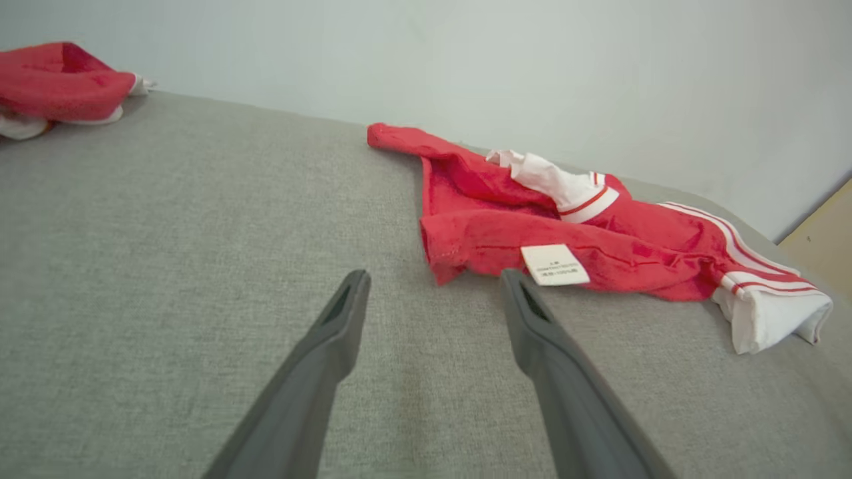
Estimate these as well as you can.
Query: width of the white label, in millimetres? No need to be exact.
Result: 26
